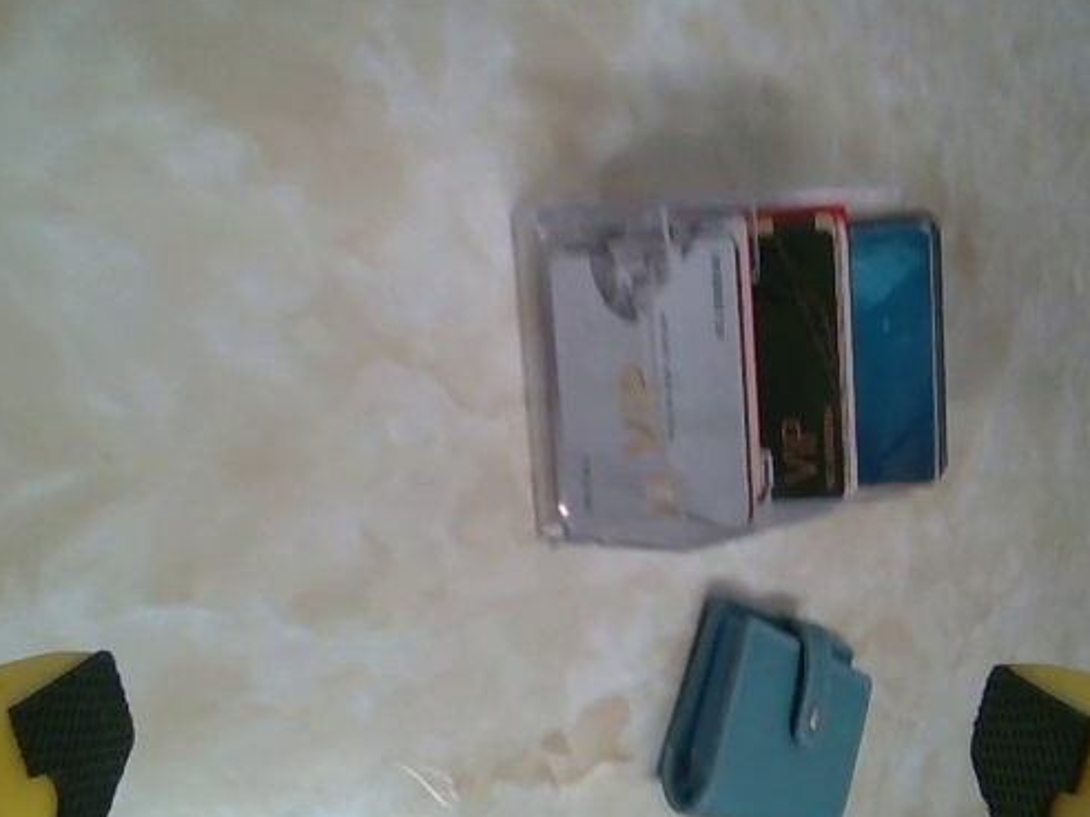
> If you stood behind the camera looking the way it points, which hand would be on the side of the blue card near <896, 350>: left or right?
right
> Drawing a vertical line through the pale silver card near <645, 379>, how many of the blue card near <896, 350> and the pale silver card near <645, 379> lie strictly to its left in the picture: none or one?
none
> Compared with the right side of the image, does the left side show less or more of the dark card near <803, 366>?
less
